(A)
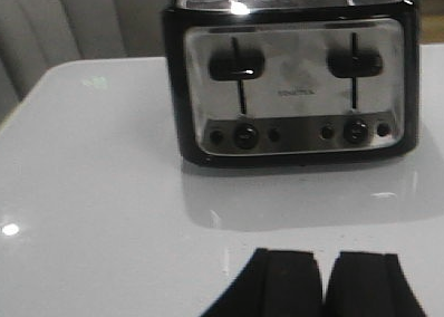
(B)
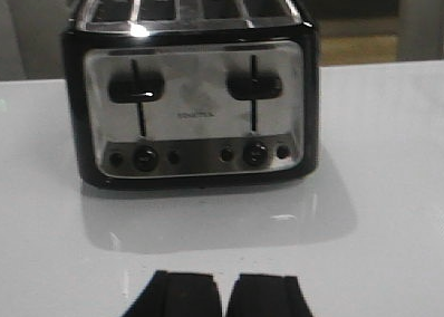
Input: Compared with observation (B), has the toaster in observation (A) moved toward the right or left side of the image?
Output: right
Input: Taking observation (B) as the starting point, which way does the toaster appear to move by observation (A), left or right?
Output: right
